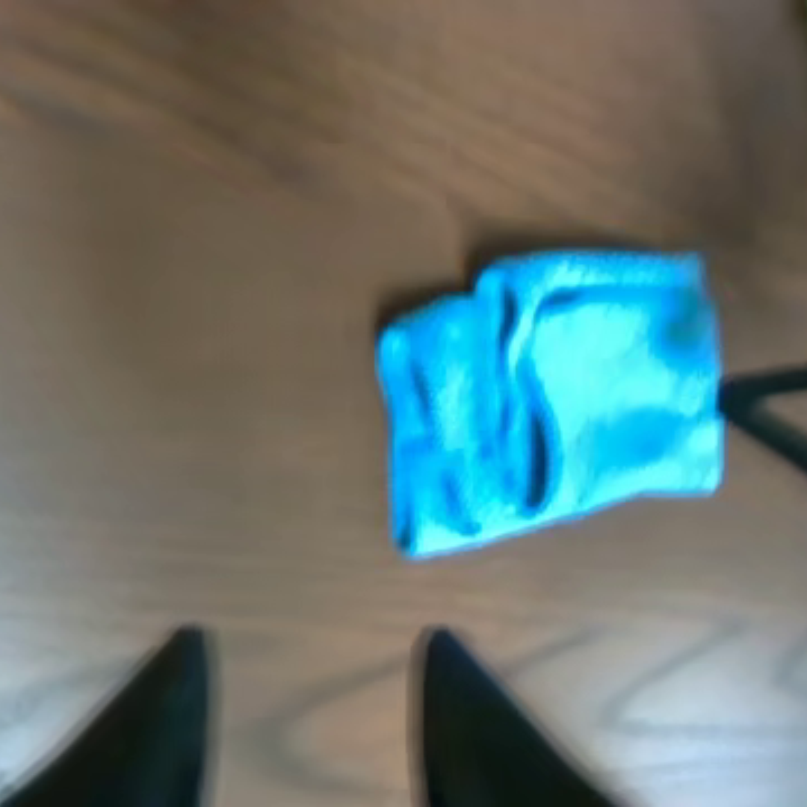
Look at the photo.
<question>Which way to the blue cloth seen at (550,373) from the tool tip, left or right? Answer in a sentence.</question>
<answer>Compared with the jaws, the blue cloth seen at (550,373) is off to the right.</answer>
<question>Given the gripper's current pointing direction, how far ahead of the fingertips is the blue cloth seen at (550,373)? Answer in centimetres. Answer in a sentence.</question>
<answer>The remaining forward travel before the fingers are even with the blue cloth seen at (550,373) is 20.2 centimetres.</answer>
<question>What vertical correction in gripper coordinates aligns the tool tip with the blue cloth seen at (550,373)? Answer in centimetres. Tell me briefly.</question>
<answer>It's 4.7 centimetres down in the gripper's frame.</answer>
